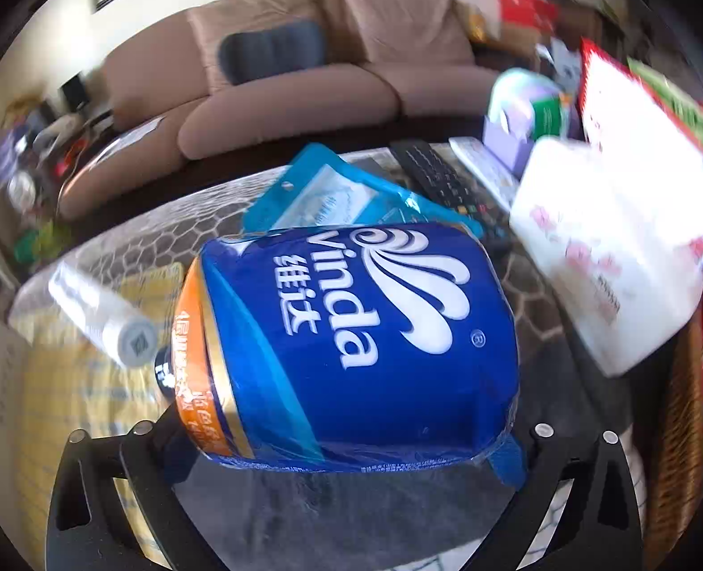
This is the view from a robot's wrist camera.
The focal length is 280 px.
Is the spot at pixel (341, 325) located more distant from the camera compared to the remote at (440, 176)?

no

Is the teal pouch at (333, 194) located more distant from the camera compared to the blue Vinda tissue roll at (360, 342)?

yes

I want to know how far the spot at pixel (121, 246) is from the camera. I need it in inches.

about 9.9in

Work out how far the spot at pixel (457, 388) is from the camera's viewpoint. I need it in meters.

about 0.062m

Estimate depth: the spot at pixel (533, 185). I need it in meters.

about 0.165m

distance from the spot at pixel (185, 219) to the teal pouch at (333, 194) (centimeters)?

about 17.8cm

